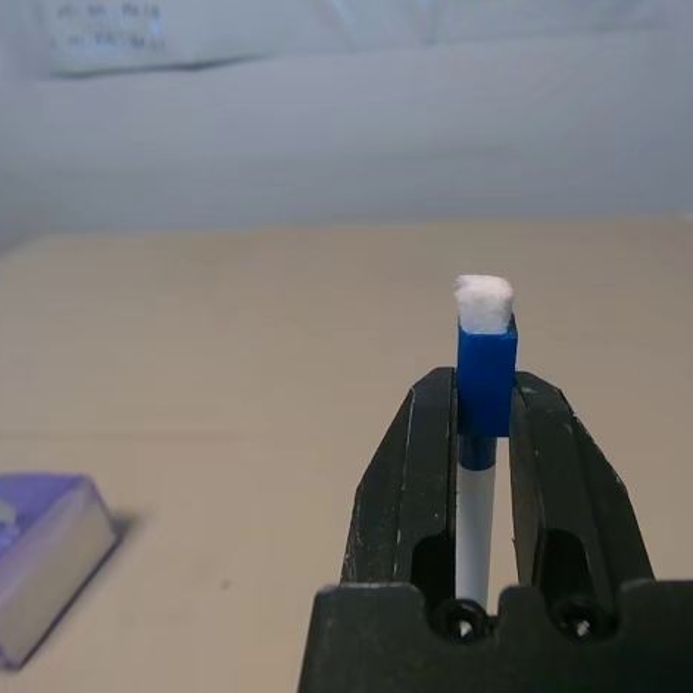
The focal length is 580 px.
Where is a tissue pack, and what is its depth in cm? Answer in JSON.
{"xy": [22, 552], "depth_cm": 32.2}
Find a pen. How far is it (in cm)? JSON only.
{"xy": [484, 372], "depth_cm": 11.6}
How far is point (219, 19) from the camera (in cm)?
121.6
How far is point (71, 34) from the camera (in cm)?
124.7
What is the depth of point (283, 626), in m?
0.332
